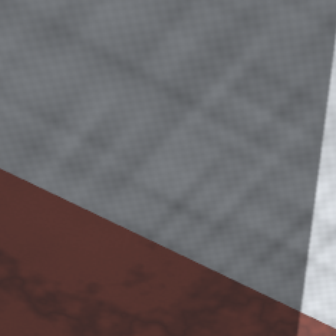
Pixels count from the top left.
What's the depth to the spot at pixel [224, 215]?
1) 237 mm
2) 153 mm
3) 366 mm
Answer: 1)
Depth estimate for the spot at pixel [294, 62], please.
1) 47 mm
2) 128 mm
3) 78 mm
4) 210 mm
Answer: 4)
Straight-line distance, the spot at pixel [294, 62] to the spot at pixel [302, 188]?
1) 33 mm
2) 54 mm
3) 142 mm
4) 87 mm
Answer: 1)
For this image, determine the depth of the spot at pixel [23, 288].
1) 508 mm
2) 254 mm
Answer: 2)
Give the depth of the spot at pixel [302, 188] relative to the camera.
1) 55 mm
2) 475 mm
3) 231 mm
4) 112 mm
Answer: 3)
